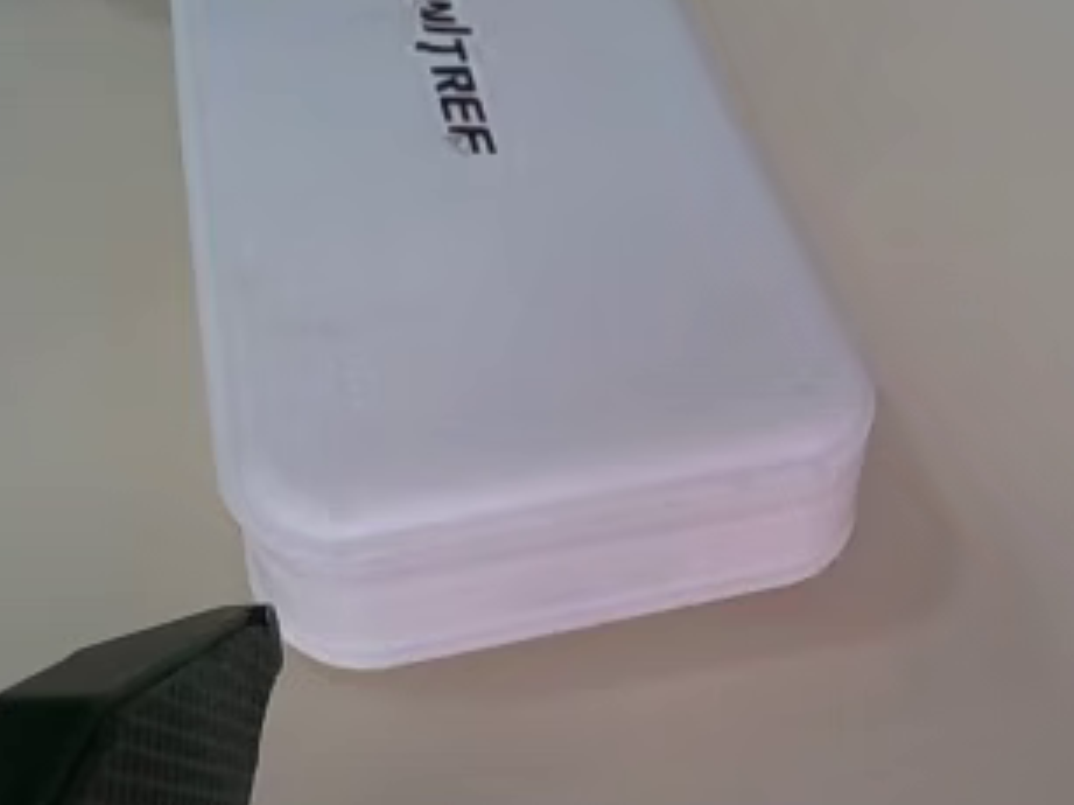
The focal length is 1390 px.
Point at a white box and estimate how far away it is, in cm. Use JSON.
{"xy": [537, 383], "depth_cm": 15.1}
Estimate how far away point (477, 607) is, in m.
0.155
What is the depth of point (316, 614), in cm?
15.0
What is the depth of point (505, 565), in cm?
15.0
